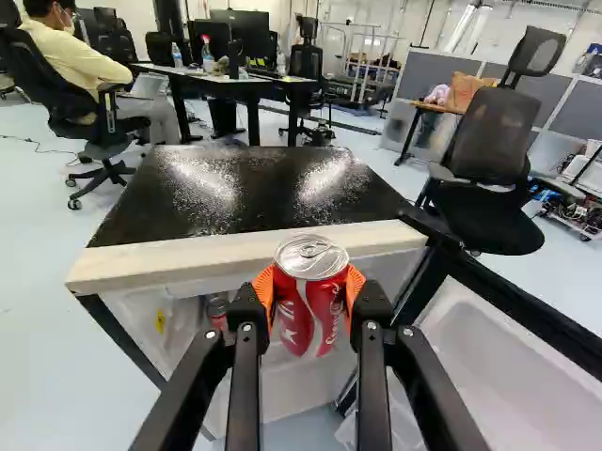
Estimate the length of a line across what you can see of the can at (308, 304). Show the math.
Actual size ~ 10.0 cm
Endpoints: (306, 351), (313, 235)
Apparent size = sqrt((313 - 306)**2 + (351 - 235)**2) = 116 px
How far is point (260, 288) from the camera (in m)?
0.16
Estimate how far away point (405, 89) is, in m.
2.89
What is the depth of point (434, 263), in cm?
33.5
